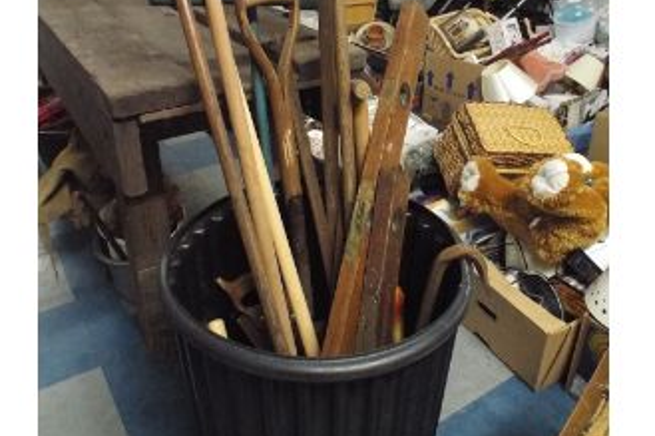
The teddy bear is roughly 0.25 m across.
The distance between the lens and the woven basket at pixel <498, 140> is 2.03 m.
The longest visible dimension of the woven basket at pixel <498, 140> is 0.38 m.
